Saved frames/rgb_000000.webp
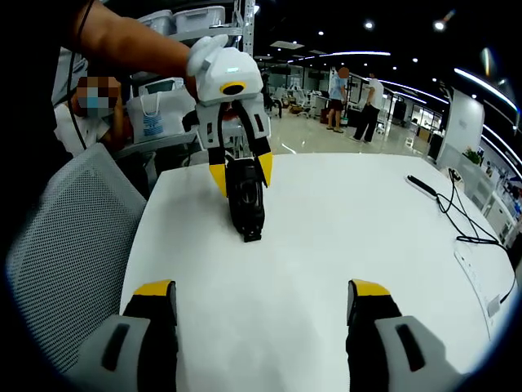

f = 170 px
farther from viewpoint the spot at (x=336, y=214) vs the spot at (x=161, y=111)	The spot at (x=161, y=111)
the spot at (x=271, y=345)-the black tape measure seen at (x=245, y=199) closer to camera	The spot at (x=271, y=345)
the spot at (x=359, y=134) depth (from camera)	3.14 m
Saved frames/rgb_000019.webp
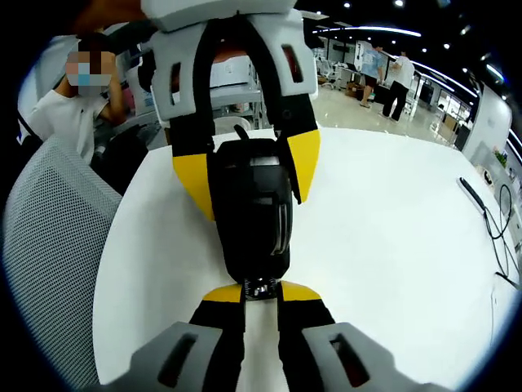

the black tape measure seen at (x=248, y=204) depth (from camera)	0.09 m
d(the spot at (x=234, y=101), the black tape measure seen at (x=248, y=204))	0.69 m
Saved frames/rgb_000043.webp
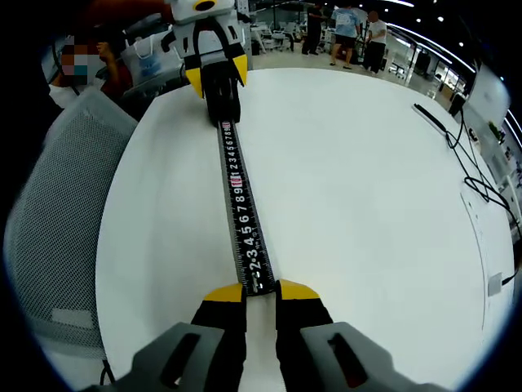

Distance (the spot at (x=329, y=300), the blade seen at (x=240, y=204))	0.11 m
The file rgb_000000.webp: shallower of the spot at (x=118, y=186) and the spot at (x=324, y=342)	The spot at (x=324, y=342)
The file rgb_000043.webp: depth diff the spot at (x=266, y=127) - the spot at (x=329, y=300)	0.10 m
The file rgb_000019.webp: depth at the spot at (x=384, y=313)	0.10 m
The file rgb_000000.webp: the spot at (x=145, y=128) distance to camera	0.67 m
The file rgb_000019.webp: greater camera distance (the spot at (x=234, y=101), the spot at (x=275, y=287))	The spot at (x=234, y=101)
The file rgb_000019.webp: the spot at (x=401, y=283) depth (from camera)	0.11 m
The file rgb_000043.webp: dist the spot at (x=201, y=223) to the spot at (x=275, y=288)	0.09 m
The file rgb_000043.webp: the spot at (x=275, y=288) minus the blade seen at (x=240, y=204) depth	-0.04 m
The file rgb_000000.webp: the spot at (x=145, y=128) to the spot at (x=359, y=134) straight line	3.83 m
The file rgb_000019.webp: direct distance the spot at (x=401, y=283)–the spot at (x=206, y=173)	0.19 m
